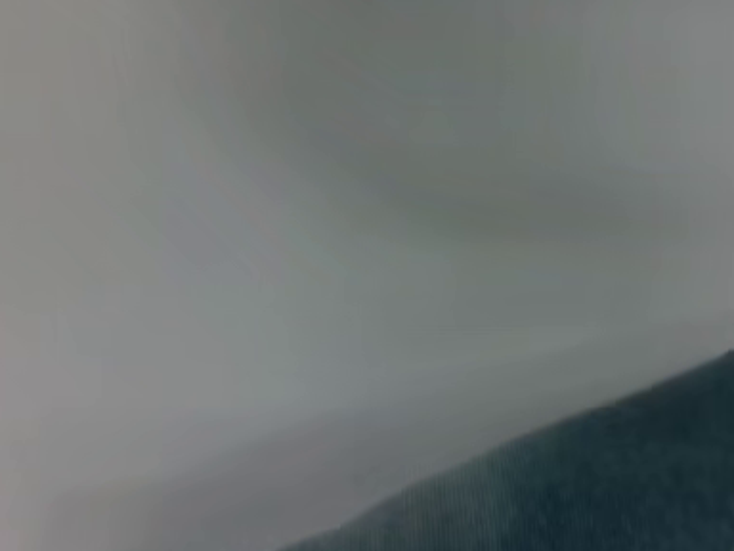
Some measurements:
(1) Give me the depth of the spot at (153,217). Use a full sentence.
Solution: The distance between the lens and the spot at (153,217) is 11.0 in.
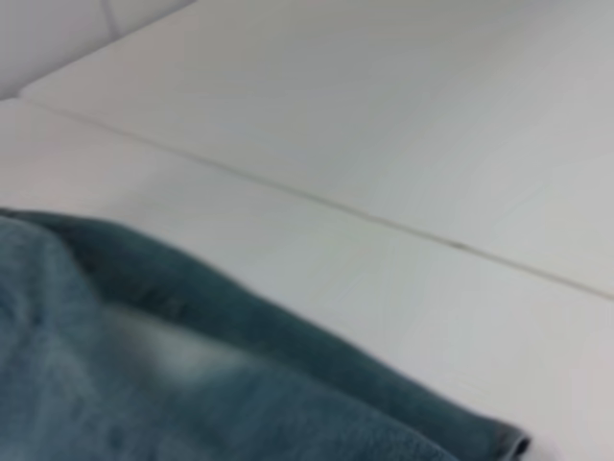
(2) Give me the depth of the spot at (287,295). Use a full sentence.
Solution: The distance between the lens and the spot at (287,295) is 16.7 in.
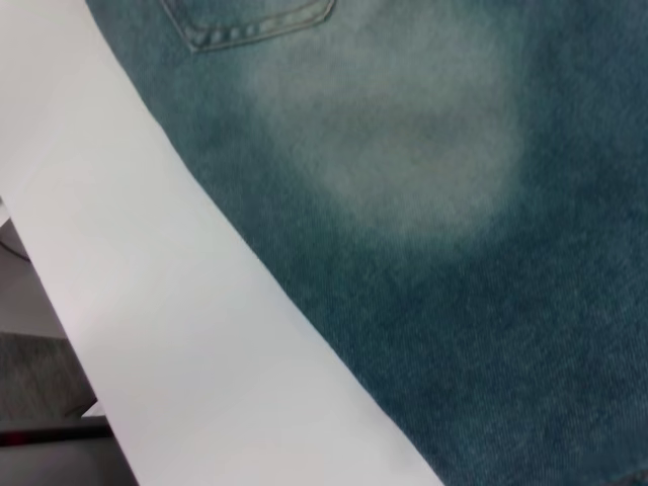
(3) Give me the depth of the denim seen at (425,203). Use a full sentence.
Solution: The distance between the lens and the denim seen at (425,203) is 9.3 in.
